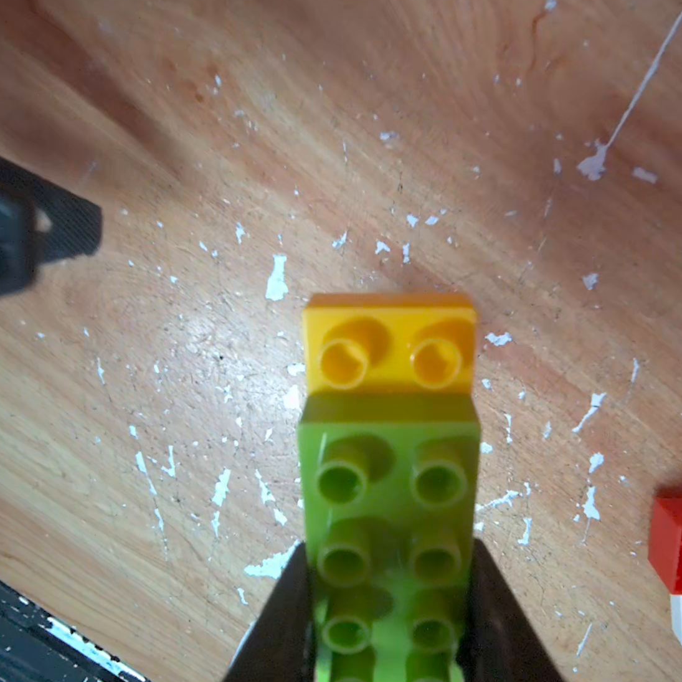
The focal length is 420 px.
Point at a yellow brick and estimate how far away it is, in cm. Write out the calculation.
Position in the image: (384, 343)
Endpoints: (304, 343), (476, 343)
Size in the image = 476 - 304 = 172 px
Actual size ≈ 3.1 cm
Distance from the camera = focal length * actual size / size in the image = 420 * 3.1 / 172 = 7.6 cm
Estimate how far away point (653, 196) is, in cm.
16.9
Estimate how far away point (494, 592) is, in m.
0.076
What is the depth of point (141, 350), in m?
0.198
